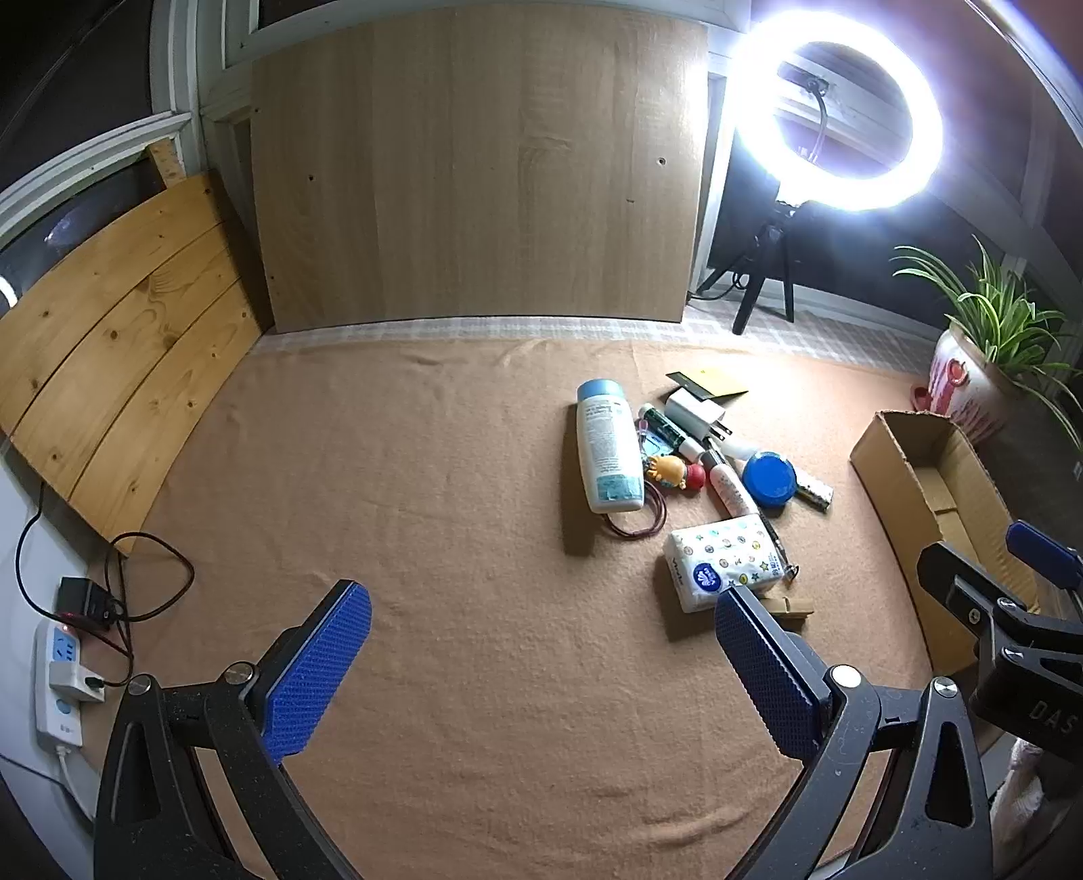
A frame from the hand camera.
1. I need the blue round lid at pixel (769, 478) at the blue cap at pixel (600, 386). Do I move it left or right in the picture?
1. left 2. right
1
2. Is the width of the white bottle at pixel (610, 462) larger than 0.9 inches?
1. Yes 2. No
1
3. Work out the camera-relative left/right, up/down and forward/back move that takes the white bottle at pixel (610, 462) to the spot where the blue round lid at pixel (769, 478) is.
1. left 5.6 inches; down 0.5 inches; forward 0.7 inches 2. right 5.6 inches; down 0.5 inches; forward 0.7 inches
2
